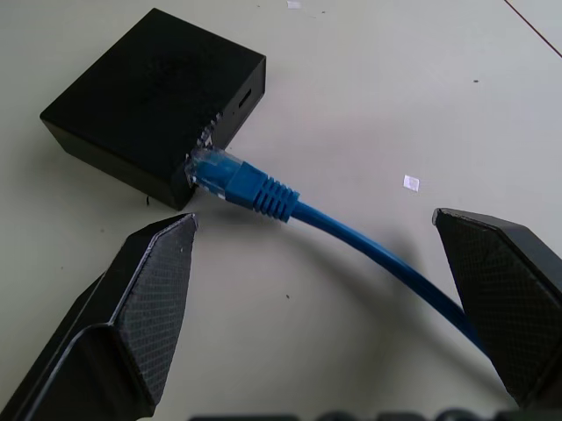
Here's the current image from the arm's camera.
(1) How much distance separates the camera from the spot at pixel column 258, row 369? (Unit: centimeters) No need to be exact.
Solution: 9 cm
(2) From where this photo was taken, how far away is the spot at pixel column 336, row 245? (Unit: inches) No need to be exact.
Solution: 4 in
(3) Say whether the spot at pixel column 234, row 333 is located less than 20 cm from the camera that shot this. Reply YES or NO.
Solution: YES
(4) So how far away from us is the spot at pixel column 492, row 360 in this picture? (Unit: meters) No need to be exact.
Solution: 0.08 m
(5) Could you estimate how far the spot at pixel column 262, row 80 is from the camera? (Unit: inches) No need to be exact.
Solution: 5 in
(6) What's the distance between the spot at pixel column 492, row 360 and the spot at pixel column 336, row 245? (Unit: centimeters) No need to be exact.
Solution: 5 cm
